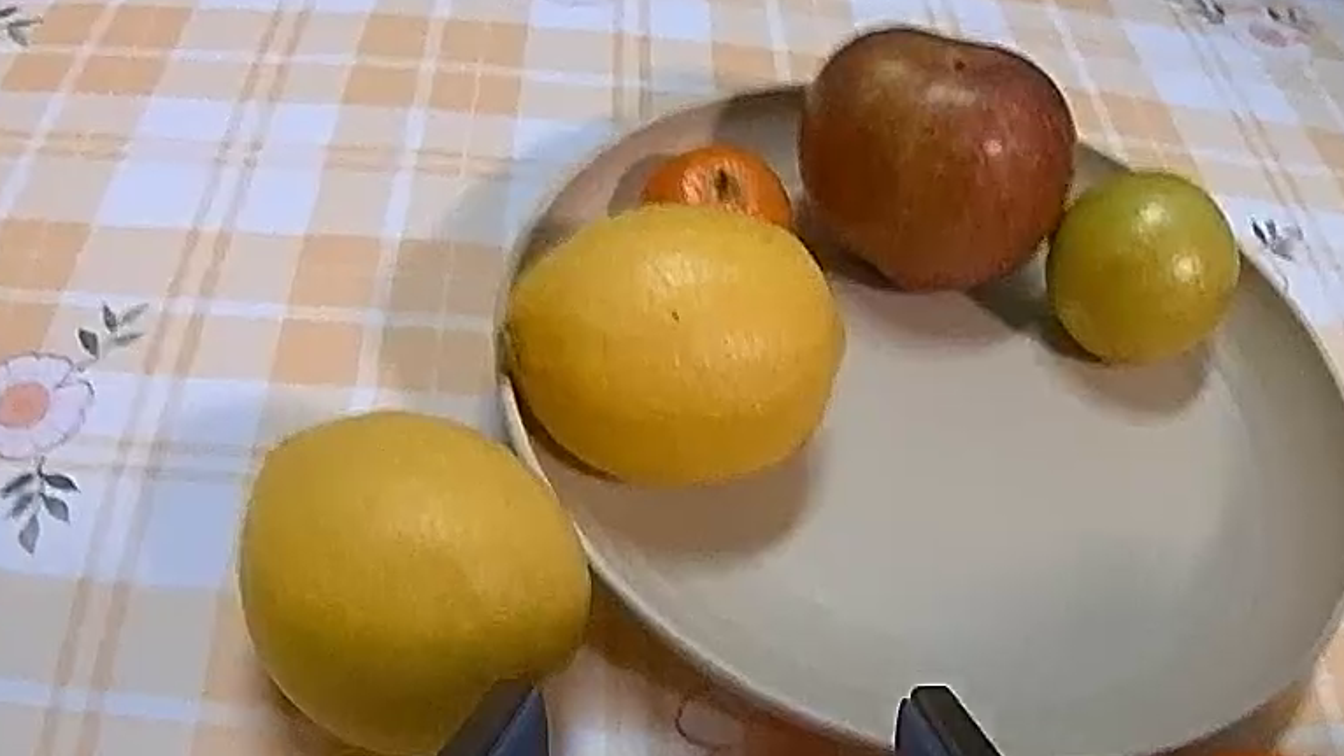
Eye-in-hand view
[request] In the real world, how wide is the red apple?
[reply] 0.063 metres
[request] Work out whether the red apple or the lemon located at (406,565) is the more distant one.
[reply] The red apple
